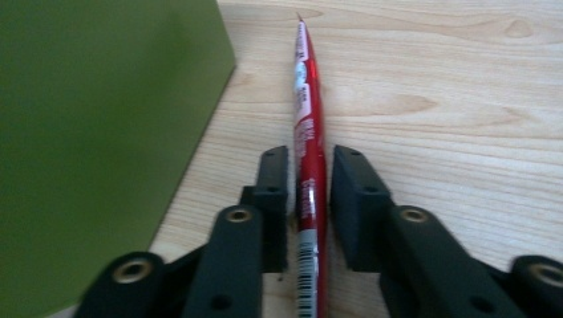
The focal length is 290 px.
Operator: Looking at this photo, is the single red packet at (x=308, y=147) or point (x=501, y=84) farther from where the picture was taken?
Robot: Point (x=501, y=84).
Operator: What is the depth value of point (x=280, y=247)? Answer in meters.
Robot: 0.078 metres.
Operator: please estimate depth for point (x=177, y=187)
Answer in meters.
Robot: 0.127 metres.
